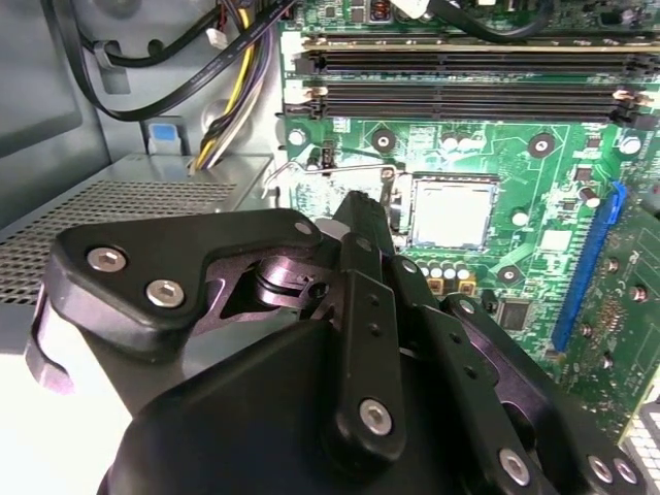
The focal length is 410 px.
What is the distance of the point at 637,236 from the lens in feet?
0.58

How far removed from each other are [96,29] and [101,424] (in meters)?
0.21

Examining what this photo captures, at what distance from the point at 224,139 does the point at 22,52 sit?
0.298 ft

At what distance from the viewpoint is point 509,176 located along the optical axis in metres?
0.20

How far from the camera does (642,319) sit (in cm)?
17.1

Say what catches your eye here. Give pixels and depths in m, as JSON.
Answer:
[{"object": "cpu", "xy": [452, 211], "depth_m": 0.212}]

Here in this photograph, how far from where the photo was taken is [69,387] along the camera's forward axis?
7.5 centimetres

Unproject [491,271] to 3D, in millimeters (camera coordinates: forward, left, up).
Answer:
(232, -93, -15)

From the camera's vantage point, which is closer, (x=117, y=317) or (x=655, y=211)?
(x=117, y=317)

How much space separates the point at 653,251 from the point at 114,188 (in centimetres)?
23.7

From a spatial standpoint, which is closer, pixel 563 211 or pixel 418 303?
pixel 418 303

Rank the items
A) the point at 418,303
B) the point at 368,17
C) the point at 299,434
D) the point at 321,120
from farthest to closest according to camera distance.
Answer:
the point at 321,120 > the point at 368,17 > the point at 418,303 > the point at 299,434

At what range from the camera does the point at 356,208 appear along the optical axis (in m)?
0.15

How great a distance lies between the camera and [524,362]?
0.349ft

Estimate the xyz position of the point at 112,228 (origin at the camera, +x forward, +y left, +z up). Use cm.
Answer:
(7.9, 4.2, 0.3)

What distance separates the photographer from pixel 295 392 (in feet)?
0.23

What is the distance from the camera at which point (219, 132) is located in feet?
0.63

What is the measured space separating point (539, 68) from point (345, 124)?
3.45 inches
